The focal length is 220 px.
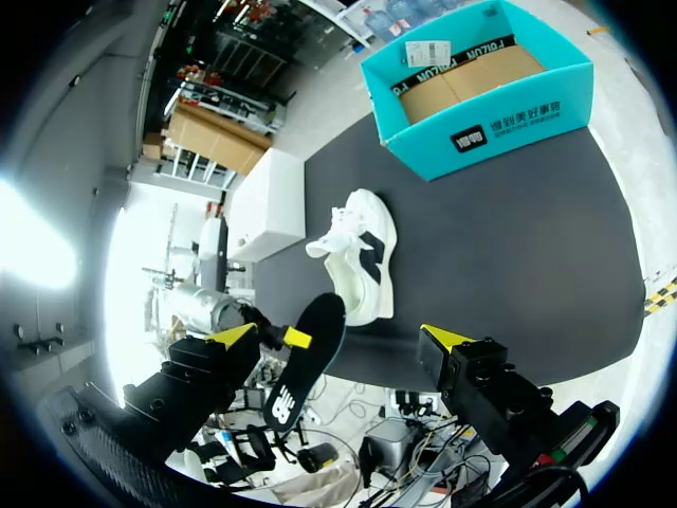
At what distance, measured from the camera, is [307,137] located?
246.1 cm

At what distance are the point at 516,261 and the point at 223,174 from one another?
5872mm

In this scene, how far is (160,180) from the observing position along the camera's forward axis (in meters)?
3.760

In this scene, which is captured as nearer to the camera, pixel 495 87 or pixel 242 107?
pixel 495 87

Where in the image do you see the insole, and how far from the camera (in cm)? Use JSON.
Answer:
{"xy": [300, 365], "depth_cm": 31.2}

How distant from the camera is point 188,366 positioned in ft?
0.206

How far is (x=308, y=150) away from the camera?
2.373m

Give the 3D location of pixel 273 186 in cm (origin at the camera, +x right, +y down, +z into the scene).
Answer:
(-20.3, -19.1, 64.2)

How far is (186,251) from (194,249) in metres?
0.592

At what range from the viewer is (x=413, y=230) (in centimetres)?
43.0

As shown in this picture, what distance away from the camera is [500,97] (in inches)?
7.36

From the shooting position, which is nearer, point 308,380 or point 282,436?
point 308,380

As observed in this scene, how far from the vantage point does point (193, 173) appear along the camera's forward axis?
4079mm

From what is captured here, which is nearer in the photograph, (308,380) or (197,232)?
(308,380)

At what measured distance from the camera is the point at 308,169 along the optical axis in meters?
0.747

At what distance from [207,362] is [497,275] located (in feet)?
1.261

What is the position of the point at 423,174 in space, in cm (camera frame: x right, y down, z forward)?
(15.9, -14.4, 39.0)

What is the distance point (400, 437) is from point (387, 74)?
1403 mm
